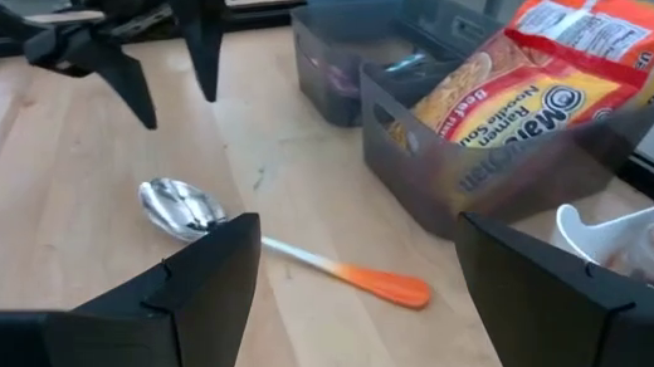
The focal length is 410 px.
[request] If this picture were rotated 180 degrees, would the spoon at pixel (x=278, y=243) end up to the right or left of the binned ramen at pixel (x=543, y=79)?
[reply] right
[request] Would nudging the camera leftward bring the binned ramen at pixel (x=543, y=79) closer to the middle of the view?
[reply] no
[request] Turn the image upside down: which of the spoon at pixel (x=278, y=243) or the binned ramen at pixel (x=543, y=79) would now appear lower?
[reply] the binned ramen
